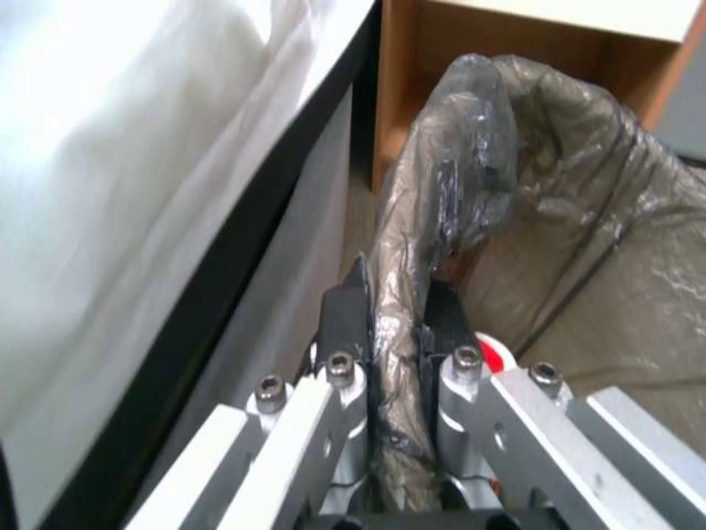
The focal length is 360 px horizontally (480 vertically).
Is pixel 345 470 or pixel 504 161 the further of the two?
pixel 504 161

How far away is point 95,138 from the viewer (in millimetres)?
92

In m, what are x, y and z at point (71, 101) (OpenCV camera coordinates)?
(-0.066, -0.029, 0.084)

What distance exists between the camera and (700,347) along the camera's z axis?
0.192 metres

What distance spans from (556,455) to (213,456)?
70 millimetres

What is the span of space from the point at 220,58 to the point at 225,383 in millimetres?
195

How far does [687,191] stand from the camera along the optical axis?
0.564 feet

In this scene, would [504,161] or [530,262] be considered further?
[530,262]

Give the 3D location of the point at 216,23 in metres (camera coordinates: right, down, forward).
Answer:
(-0.047, -0.064, 0.124)

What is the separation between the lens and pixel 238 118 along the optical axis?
0.542 feet

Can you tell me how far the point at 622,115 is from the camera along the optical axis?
0.170 metres

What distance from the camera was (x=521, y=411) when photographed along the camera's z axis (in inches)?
3.01

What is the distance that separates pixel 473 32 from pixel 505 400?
0.821 metres

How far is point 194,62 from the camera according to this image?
11.9 centimetres

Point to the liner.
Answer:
(515, 183)

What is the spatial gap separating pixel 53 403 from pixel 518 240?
0.226 meters

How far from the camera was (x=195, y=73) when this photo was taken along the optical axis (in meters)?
0.121

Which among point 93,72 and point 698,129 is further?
point 698,129
